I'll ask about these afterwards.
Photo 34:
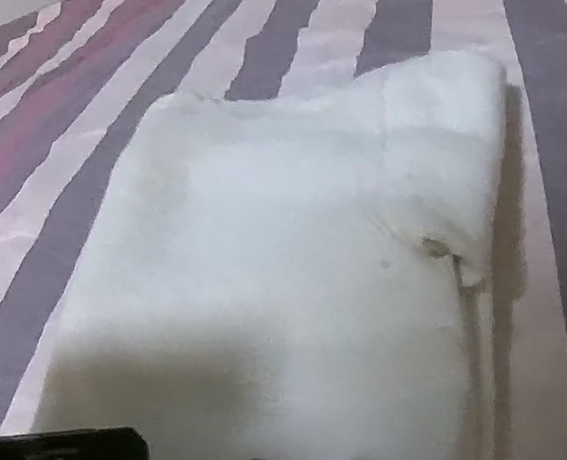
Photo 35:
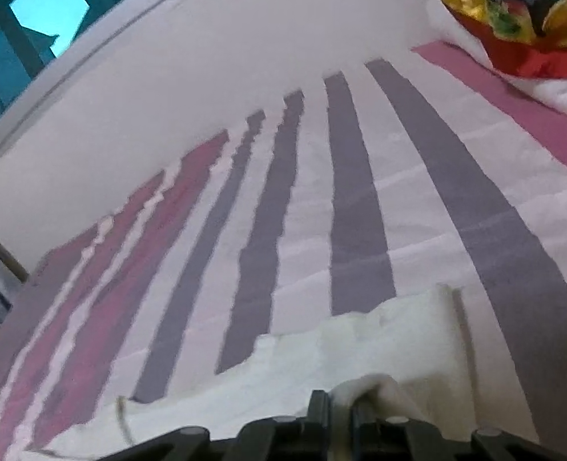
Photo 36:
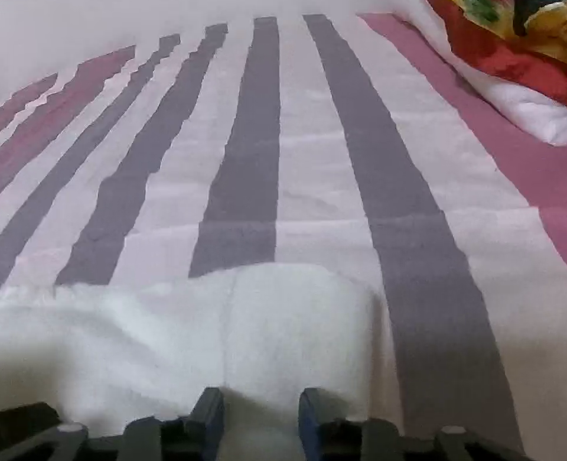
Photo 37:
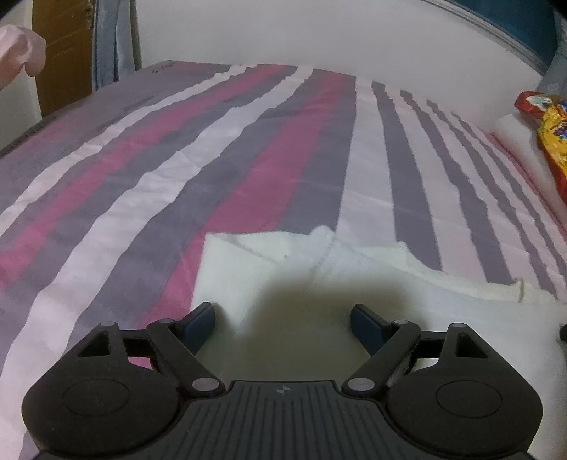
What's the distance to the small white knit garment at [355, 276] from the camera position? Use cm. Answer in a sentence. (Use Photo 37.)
From where the picture was taken, the small white knit garment at [355, 276] is about 17.1 cm away.
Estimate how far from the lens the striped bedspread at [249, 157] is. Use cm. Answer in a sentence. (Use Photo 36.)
In camera coordinates, the striped bedspread at [249, 157] has a depth of 35.5 cm.
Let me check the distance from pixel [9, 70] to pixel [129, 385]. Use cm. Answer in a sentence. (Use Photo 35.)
Taking depth into account, pixel [9, 70] and pixel [129, 385] are 123.0 cm apart.
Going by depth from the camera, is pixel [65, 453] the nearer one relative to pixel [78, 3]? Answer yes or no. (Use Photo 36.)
yes
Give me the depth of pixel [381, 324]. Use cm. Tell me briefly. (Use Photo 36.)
Pixel [381, 324] appears at a camera distance of 19.4 cm.
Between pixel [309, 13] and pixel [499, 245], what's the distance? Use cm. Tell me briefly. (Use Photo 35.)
Straight-line distance, pixel [309, 13] to pixel [499, 245]: 84.4 cm.
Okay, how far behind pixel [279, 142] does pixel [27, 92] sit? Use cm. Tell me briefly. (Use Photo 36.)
The extra depth of pixel [27, 92] over pixel [279, 142] is 48.7 cm.
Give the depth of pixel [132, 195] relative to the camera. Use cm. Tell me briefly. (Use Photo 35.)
The camera is separated from pixel [132, 195] by 112.8 cm.
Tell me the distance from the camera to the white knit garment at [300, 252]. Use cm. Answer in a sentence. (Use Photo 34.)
The distance from the camera to the white knit garment at [300, 252] comes out to 24.7 cm.
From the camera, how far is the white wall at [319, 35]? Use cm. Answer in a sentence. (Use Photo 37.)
The camera is separated from the white wall at [319, 35] by 69.7 cm.
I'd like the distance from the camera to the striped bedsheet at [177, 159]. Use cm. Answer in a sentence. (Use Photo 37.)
The depth at the striped bedsheet at [177, 159] is 28.1 cm.
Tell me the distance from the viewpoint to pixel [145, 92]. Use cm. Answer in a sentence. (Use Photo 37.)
The distance from the camera to pixel [145, 92] comes out to 49.7 cm.
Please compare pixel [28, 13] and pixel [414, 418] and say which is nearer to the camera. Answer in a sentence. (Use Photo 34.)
Between pixel [28, 13] and pixel [414, 418], the one closer to the camera is pixel [414, 418].
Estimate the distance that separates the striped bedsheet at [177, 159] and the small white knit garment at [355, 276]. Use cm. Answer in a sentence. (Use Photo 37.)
The straight-line distance between the striped bedsheet at [177, 159] and the small white knit garment at [355, 276] is 23.5 cm.
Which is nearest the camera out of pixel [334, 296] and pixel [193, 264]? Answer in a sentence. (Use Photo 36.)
Of pixel [334, 296] and pixel [193, 264], nearest the camera position is pixel [334, 296].
